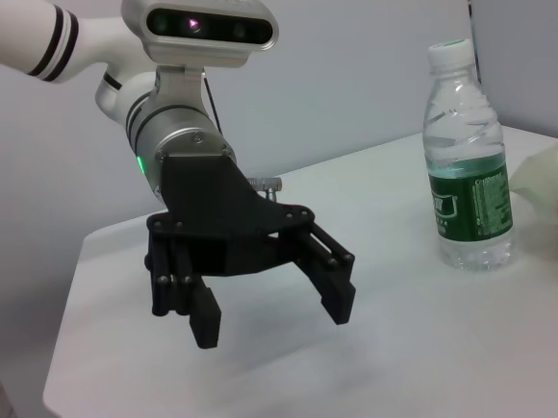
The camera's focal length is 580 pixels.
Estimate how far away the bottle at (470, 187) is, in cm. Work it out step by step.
Real span ≈ 17.7 cm
Edges: (447, 43), (484, 269)
Span in the image = sqrt((484 - 447)^2 + (269 - 43)^2) = 229 px
Distance = focal length * real span / span in the image = 580 * 17.7 / 229 = 44.8 cm
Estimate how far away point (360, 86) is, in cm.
85.3
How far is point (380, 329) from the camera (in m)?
0.416
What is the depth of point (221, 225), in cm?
29.0
